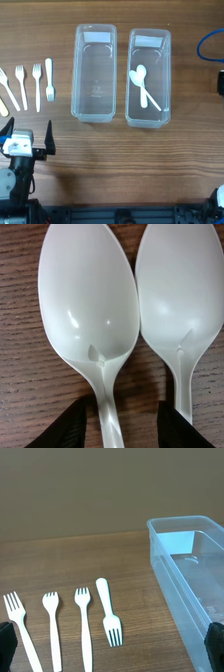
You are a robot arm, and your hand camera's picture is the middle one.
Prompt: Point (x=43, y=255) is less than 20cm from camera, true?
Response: Yes.

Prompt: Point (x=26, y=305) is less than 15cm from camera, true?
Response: Yes.

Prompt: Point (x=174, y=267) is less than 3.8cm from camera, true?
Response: No.

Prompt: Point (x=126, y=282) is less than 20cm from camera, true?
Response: Yes.

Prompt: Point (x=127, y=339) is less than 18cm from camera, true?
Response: Yes.

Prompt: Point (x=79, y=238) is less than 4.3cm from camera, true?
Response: No.

